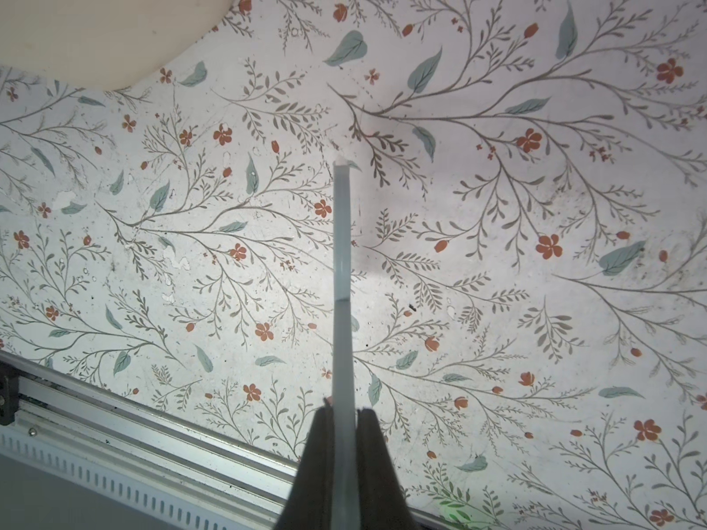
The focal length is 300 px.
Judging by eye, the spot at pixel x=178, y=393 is 0.311 meters from the camera.
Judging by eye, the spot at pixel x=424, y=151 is 0.231 meters from the camera.
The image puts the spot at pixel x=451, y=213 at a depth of 0.237 meters.
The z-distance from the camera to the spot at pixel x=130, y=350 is 0.310 meters.
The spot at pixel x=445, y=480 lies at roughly 0.283 meters from the camera.
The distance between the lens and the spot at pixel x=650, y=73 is 0.201 meters.
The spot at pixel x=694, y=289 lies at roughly 0.222 meters from the camera.
